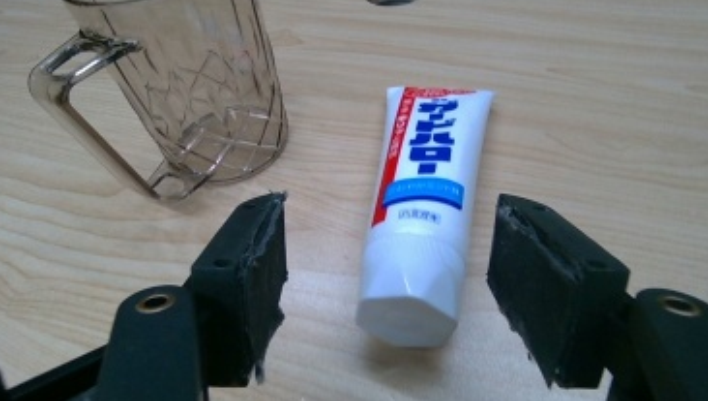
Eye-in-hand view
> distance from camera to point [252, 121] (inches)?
8
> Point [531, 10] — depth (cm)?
31
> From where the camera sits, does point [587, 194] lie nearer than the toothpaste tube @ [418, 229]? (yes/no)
no
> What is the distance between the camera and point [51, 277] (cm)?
20
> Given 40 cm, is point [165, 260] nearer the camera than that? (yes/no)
yes
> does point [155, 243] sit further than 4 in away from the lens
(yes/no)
yes
